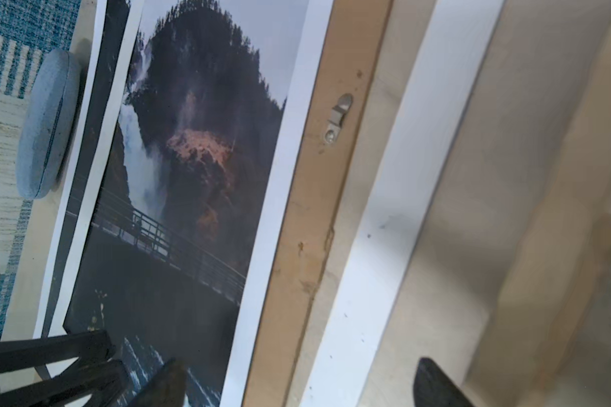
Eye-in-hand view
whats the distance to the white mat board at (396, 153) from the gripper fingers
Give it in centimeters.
It measures 9.1 centimeters.

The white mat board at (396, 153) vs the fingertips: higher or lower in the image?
In the image, the white mat board at (396, 153) appears higher than the fingertips.

